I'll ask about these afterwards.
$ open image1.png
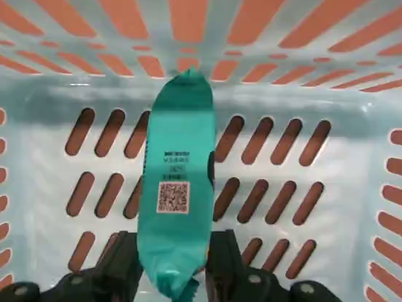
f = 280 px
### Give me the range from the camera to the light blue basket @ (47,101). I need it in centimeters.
19.9

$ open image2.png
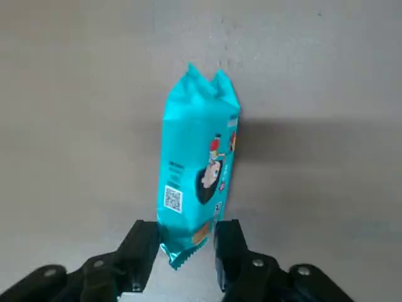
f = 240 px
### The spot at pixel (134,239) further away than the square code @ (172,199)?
No.

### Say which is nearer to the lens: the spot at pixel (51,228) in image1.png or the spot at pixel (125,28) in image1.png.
spot at pixel (125,28) in image1.png

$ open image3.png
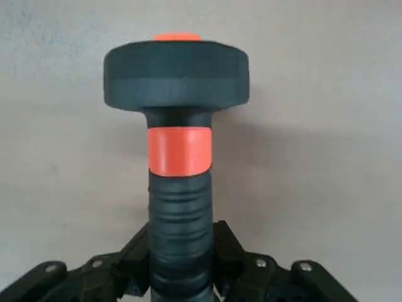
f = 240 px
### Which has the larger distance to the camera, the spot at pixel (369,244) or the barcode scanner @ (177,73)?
spot at pixel (369,244)

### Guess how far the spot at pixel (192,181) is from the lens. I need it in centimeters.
9.6

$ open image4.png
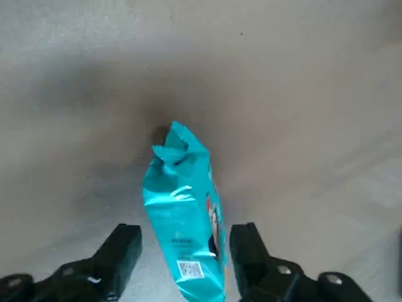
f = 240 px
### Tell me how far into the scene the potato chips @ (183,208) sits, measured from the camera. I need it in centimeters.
13.0

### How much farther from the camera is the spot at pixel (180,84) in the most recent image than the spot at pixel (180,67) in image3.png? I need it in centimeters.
7.9

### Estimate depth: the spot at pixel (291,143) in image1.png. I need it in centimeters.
21.1

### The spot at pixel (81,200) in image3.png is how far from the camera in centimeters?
21.4

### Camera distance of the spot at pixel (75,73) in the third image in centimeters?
19.2

